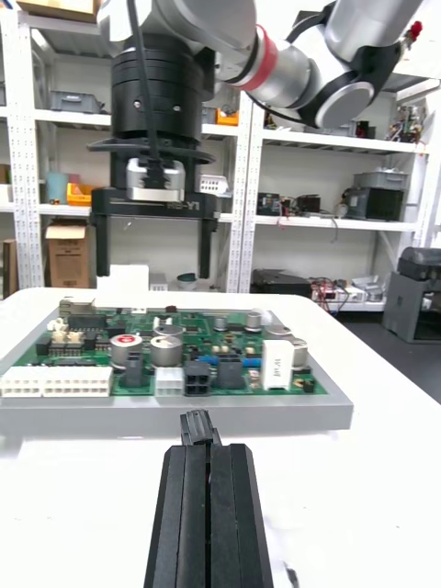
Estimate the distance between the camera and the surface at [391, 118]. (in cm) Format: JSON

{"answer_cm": 280}

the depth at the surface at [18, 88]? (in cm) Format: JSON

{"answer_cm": 206}

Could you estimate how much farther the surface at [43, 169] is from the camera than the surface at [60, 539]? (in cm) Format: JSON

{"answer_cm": 208}

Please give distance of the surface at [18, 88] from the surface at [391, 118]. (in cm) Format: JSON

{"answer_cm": 263}

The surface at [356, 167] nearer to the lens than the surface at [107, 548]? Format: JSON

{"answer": false}

